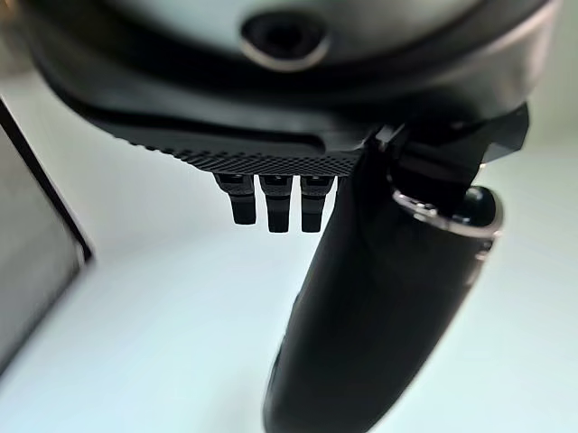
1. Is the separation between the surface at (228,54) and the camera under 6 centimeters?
yes
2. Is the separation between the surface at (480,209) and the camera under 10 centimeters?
yes
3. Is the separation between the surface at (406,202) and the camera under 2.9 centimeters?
no
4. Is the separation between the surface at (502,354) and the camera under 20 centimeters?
no
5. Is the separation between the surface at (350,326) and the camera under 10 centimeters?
yes
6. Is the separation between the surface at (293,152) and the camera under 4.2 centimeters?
no
